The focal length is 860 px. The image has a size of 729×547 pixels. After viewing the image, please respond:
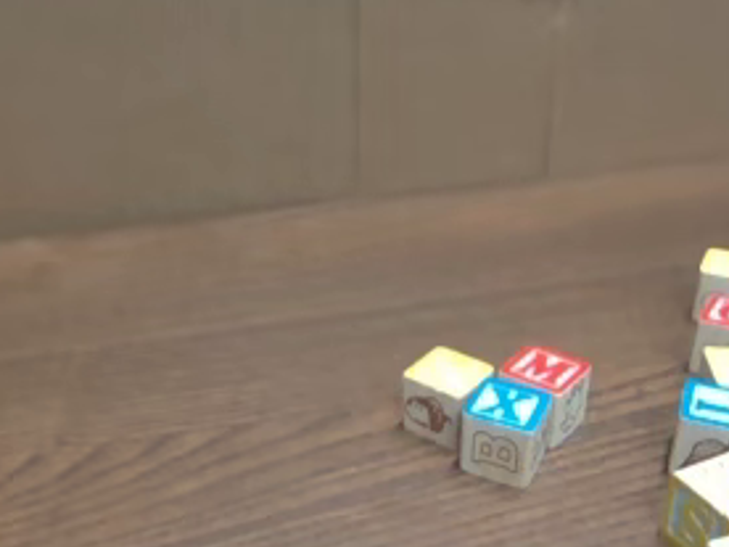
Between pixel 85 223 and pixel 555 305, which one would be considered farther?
pixel 85 223

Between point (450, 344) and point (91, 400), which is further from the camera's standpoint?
point (450, 344)

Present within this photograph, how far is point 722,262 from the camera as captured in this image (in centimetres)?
47.5

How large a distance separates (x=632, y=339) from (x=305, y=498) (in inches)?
8.15

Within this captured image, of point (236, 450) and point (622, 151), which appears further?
point (622, 151)

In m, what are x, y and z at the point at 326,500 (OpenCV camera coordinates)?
(-0.017, 0.095, 0.353)

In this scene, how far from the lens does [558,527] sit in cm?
34.1

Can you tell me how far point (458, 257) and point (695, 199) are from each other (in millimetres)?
192

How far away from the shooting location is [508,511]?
350 mm

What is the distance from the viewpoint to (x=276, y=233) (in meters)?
0.589

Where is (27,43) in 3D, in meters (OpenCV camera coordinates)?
(-0.220, -0.150, 0.545)

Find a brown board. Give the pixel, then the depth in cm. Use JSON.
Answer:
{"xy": [212, 22], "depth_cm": 56.9}

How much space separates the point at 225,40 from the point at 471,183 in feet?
0.695

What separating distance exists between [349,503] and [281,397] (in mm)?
82

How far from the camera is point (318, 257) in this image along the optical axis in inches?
21.97

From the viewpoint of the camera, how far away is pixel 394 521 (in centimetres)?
34.3

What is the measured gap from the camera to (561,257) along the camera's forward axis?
0.553 metres

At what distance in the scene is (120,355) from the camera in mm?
455
